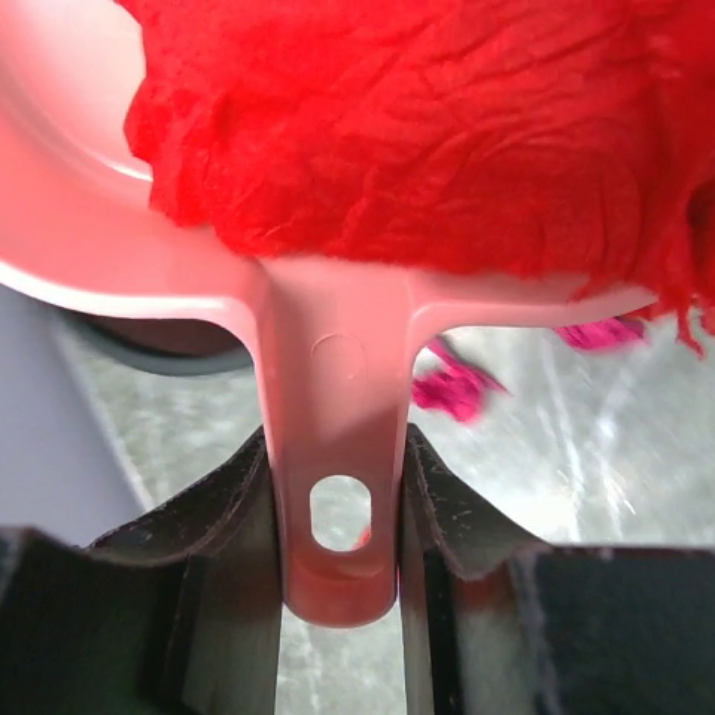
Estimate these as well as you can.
Input: Suppose a detector swapped the horizontal pixel positions of the handle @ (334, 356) and the pink dustpan, with x growing rightward. Would the x-value it gives the pink dustpan be too small or too large?
Output: too large
Input: If a pointer landed on the handle when it was meant for the pink dustpan, which direction would correct it, left or right?
Output: left
Input: If paint floods the photo upward from the bottom, does the handle stay clear of it longer than the pink dustpan?
Output: no
